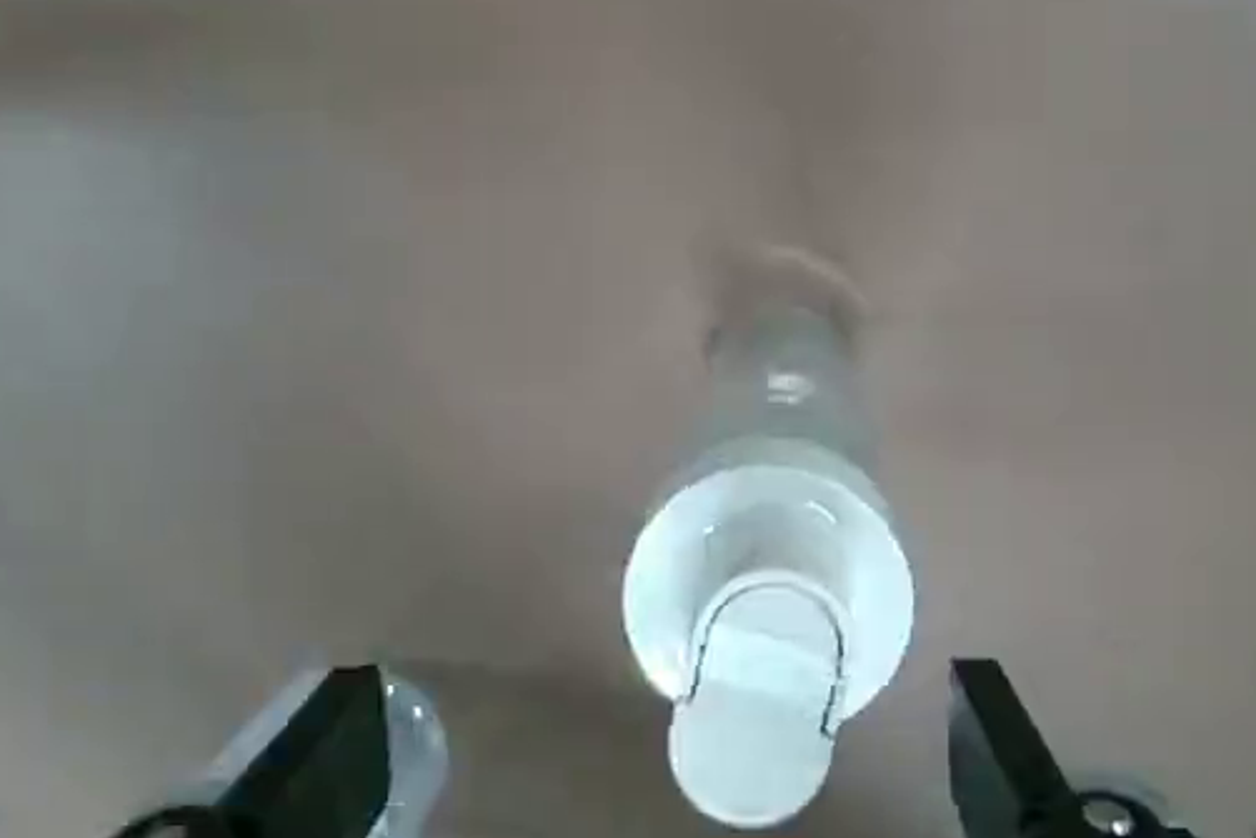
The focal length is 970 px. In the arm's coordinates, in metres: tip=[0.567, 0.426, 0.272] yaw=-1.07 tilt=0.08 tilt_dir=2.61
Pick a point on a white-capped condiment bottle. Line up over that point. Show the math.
White-capped condiment bottle: pixel (769, 589)
Going straight down, the gripper lands at: (690, 622)
Error right in the picture ≈ 0.014 m
Error up in the picture ≈ 0.007 m
Picture right, in the arm's axes = (cos(yaw), sin(yaw)) = (cos(-1.07), sin(-1.07)) = (0.480, -0.877)
Picture up, in the arm's axes = (-sin(yaw), cos(yaw)) = (0.877, 0.480)
Move = error right × picture right + error up × picture up = 0.014 × (0.480, -0.877) + 0.007 × (0.877, 0.480) = (0.013, -0.009) m
Goal = tip + move = (0.567, 0.426) + (0.013, -0.009) = (0.580, 0.417) m
Distance to move = √(0.013² + (-0.009)²) = 0.016 m
Lined up already (within 0.02 m)? 0.016 < 0.02, so yes
